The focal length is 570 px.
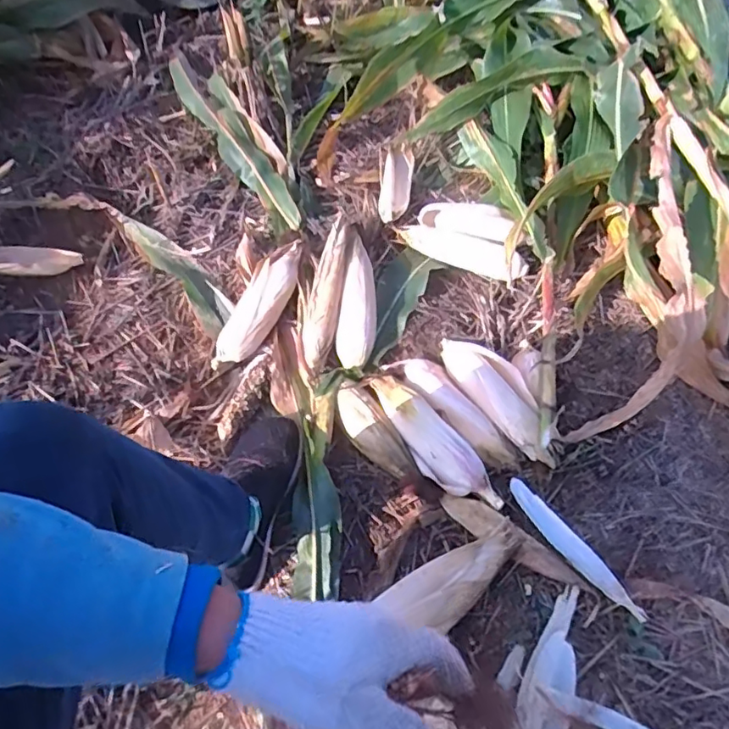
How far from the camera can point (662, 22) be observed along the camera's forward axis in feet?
3.991

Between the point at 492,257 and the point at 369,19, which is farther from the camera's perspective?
the point at 369,19

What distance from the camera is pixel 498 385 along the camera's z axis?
0.868 meters

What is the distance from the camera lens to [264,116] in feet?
4.012

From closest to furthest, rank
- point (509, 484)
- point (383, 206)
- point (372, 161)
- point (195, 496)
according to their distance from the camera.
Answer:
point (195, 496), point (509, 484), point (383, 206), point (372, 161)

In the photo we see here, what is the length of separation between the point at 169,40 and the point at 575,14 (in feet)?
3.293

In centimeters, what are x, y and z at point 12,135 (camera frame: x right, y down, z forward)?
(-81.4, -53.0, 132.0)

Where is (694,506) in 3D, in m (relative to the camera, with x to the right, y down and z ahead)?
(0.460, 0.198, 0.795)

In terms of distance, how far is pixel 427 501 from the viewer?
0.805 meters

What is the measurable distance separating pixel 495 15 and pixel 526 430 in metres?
1.050

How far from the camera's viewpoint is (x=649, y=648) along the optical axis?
697 mm

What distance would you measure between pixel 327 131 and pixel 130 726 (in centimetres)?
110.0

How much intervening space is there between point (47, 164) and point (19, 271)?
36.5 cm

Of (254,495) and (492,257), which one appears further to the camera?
(492,257)

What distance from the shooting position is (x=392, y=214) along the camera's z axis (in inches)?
41.92

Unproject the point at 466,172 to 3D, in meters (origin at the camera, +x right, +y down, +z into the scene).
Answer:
(0.218, -0.410, 1.219)

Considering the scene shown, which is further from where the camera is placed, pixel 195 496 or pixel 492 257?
pixel 492 257

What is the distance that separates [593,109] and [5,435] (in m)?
1.156

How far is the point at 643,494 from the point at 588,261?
1.538ft

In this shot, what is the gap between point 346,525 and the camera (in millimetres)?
799

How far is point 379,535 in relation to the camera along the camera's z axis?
2.603 ft

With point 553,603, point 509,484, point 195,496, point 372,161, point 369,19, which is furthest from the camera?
point 369,19

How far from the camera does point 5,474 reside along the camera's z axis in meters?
0.368
